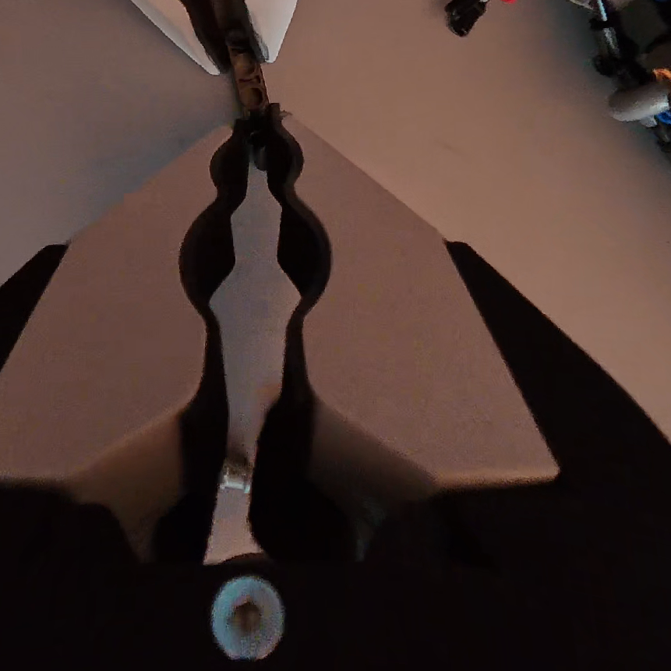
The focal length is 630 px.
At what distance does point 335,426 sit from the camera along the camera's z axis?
7.4 cm

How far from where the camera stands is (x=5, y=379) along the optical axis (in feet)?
0.236

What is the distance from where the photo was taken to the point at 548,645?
58 mm

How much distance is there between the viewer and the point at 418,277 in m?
0.091

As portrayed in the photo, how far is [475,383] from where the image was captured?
0.080 m

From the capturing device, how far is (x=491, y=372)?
8.1 centimetres

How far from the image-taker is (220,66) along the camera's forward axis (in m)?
0.146
